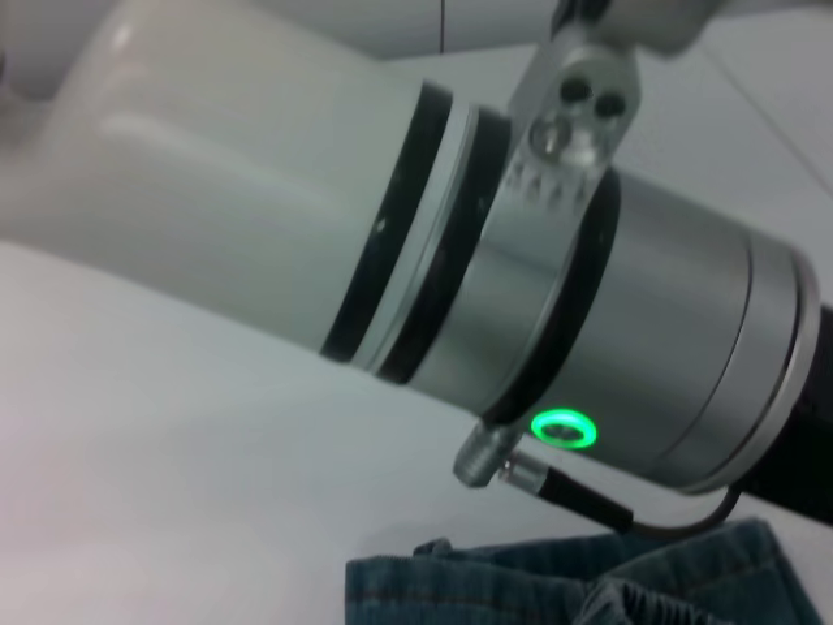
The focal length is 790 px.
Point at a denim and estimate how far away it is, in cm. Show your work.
Location: (730, 573)
Opposite edges: (346, 572), (793, 572)
Apparent size = 793 − 346 = 447 px
Real size ≈ 18.2 cm
Distance = focal length × real size ÷ apparent size = 790 × 18.2 ÷ 447 = 32.2 cm
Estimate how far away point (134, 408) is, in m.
0.381
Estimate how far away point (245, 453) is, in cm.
36.5
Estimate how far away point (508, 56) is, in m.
0.607
